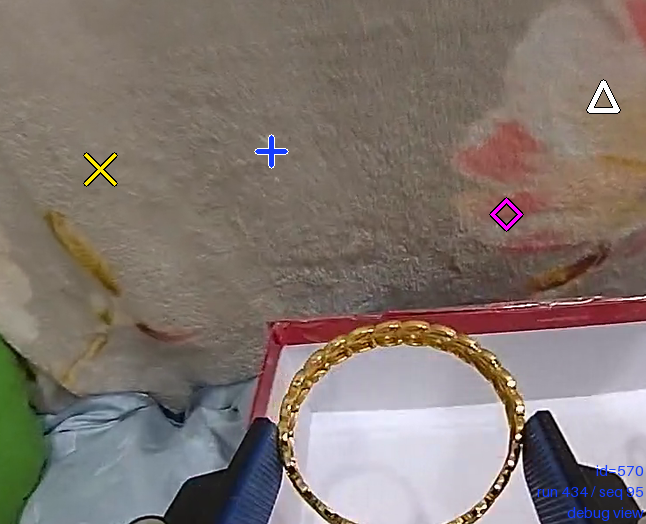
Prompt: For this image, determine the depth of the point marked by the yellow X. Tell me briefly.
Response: 262 millimeters, roughly.

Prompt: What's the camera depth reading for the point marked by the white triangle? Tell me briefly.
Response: 221 millimeters from the camera.

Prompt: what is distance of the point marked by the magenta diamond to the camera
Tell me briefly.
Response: Somewhere near 279 millimeters.

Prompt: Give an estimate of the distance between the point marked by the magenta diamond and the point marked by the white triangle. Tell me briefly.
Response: The distance is about 85 millimeters.

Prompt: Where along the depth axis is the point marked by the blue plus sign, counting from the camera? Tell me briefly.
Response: 260 millimeters.

